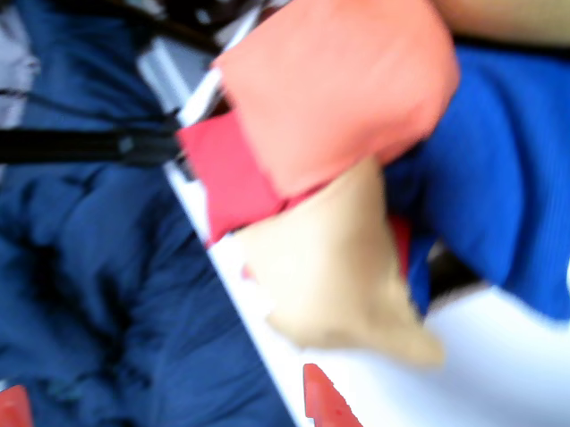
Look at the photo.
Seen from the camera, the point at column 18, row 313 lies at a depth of 40.3 cm.
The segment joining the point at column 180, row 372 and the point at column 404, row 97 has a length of 44.7 cm.
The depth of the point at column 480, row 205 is 10.3 cm.
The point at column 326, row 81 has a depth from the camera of 8.6 cm.
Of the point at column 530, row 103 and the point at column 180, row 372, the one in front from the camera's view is the point at column 530, row 103.
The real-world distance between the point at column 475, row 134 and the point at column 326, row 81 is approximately 5.4 cm.
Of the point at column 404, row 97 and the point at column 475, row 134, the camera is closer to the point at column 404, row 97.
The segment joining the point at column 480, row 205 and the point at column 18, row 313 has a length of 53.2 cm.
